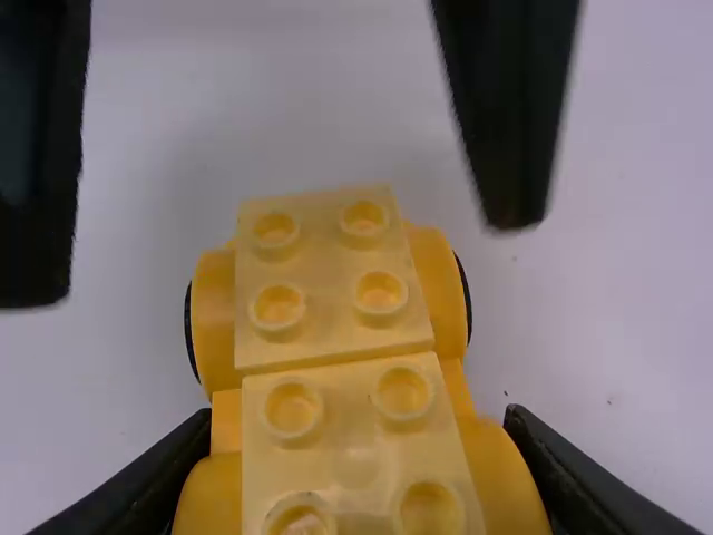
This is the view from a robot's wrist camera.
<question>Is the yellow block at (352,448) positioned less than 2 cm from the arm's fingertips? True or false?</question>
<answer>false</answer>
